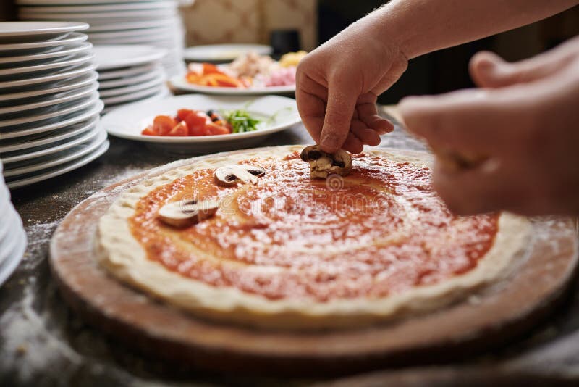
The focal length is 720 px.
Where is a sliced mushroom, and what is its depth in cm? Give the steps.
Pixel: (187, 212)
Edges: (158, 216), (218, 207)
Apparent size = √((218 − 158)² + (216 − 207)²) = 61 px
Real size ≈ 5.0 cm
Depth = focal length × real size / apparent size = 720 × 5.0 / 61 = 59.0 cm
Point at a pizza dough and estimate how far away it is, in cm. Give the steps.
Pixel: (309, 258)
Edges: (95, 243), (522, 247)
Apparent size = √((522 − 95)² + (247 − 243)²) = 427 px
Real size ≈ 31.9 cm
Depth = focal length × real size / apparent size = 720 × 31.9 / 427 = 53.8 cm
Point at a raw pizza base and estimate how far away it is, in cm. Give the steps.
Pixel: (302, 309)
Edges: (99, 254), (508, 272)
Apparent size = √((508 − 99)² + (272 − 254)²) = 409 px
Real size ≈ 28.2 cm
Depth = focal length × real size / apparent size = 720 × 28.2 / 409 = 49.6 cm
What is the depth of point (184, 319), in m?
0.48
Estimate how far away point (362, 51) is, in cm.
66.3
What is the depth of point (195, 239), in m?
0.56
